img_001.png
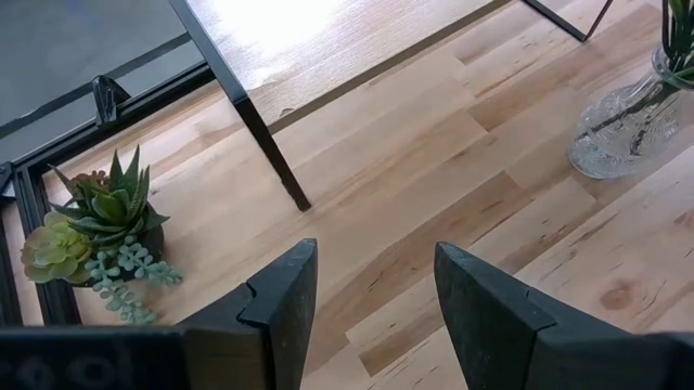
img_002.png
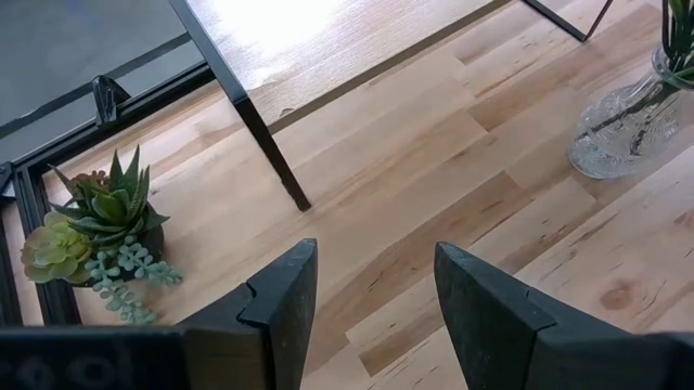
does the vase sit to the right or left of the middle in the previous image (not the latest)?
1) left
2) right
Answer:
2
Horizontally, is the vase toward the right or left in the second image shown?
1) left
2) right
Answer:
2
